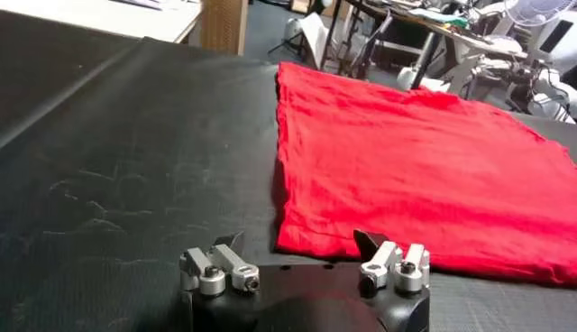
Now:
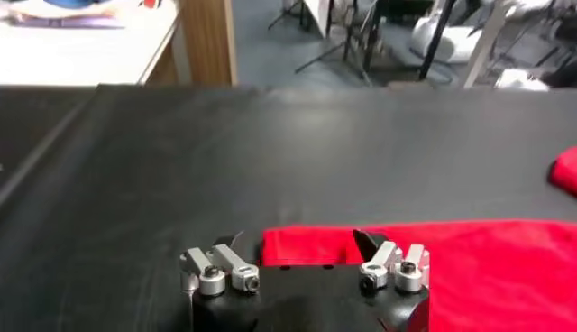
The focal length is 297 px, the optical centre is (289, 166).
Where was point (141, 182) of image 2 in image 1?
[180, 92]
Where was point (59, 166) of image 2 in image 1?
[121, 74]
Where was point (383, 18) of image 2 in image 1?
[372, 63]
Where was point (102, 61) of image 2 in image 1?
[143, 26]
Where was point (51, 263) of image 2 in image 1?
[123, 116]
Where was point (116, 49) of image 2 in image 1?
[154, 21]
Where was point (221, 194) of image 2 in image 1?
[235, 108]
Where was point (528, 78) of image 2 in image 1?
hidden
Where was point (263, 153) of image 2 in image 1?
[266, 95]
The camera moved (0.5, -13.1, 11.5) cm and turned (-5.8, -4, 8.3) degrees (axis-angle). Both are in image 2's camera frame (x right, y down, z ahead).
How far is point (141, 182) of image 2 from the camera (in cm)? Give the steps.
In image 1: (180, 92)
Lens distortion: small
With the camera's turn undone = (180, 92) rotated by (5.8, 4, -8.3) degrees = (189, 77)
Disparity in y = 77 - 182 = -105 px
Pixels from centre = 77 - 166 = -89 px
Depth = (focal length · move down - pixels from centre · move ahead) / disparity = (297 · (-13.1) - (-89) · 11.5) / (-105) = (-3890.7 - (-1023.5)) / (-105) = -2867.2 / (-105) = 27.3 cm
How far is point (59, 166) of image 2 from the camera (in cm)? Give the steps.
In image 1: (121, 74)
Lens distortion: small
With the camera's turn undone = (121, 74) rotated by (5.8, 4, -8.3) degrees = (129, 68)
Disparity in y = 68 - 166 = -98 px
Pixels from centre = 68 - 166 = -98 px
Depth = (focal length · move down - pixels from centre · move ahead) / disparity = (297 · (-13.1) - (-98) · 11.5) / (-98) = (-3890.7 - (-1127)) / (-98) = -2763.7 / (-98) = 28.2 cm
